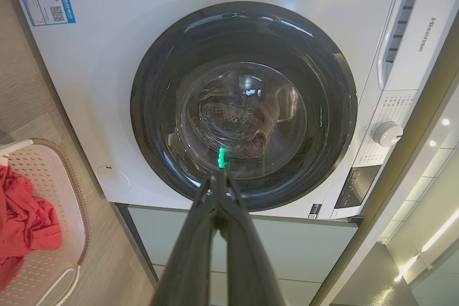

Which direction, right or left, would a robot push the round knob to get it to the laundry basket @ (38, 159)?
left
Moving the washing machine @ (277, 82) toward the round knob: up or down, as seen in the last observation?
down
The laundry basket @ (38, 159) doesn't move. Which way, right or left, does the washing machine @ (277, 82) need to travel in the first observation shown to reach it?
left
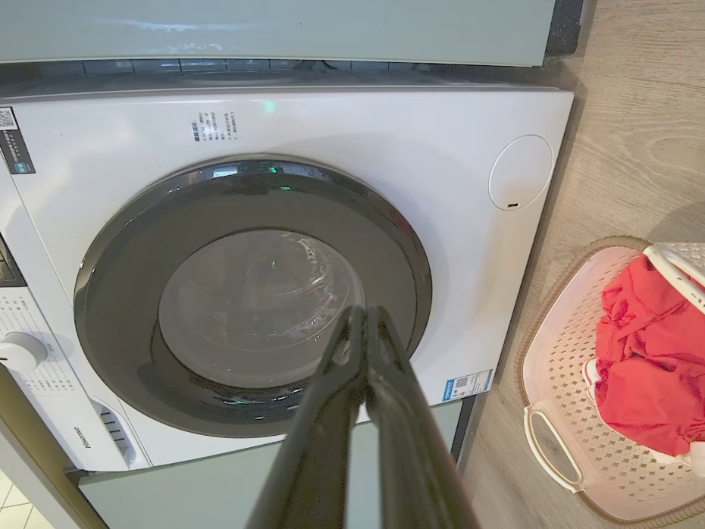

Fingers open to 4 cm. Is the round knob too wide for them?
Yes.
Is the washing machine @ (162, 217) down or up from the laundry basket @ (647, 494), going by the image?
up
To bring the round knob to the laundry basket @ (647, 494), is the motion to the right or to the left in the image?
right
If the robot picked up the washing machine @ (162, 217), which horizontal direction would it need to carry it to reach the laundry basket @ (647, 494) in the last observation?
right
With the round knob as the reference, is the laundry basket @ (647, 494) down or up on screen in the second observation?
down
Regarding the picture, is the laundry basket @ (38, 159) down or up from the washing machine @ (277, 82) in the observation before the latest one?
down
